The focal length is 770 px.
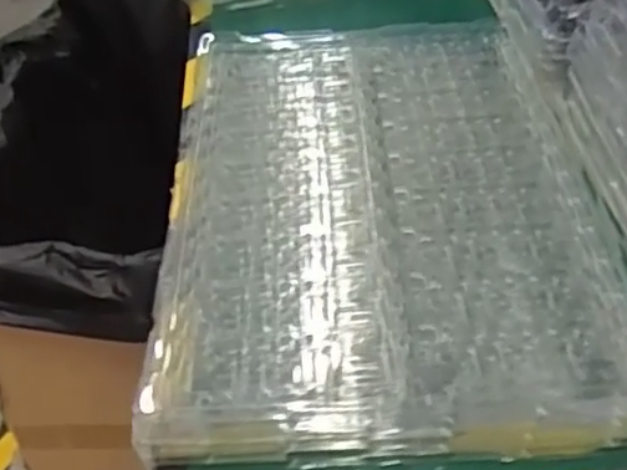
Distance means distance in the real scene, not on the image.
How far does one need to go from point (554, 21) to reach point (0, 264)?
20.68 inches

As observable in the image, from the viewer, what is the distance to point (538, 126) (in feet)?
1.761

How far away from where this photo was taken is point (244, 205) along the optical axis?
0.489 m

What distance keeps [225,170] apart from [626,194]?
0.859 ft

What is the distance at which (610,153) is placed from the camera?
1.662 ft

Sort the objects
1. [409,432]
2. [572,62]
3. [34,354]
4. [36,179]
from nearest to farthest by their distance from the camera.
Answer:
[409,432] < [572,62] < [34,354] < [36,179]

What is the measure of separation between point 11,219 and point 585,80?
0.814 metres

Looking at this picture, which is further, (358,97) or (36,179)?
(36,179)

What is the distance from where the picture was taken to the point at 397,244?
1.519ft

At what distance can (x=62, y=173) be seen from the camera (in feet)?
3.392

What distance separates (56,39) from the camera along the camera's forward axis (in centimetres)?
106.1

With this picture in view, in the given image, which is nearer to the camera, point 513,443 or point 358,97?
point 513,443

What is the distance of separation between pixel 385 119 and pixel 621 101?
16.1cm

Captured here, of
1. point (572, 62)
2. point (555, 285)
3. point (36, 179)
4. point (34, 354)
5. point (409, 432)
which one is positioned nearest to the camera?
point (409, 432)

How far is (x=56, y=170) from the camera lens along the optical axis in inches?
40.59

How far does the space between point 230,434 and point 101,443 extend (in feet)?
1.913

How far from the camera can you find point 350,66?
0.619 m

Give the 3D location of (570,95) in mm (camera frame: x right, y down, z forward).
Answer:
(198, -108, 586)

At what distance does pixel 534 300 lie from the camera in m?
0.433

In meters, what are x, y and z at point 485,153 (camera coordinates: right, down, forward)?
(0.117, -0.055, 0.519)

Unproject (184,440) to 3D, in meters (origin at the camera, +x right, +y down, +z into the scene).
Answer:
(-0.061, 0.097, 0.375)

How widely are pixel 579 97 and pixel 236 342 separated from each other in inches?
13.22

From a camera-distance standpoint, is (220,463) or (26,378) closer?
(220,463)
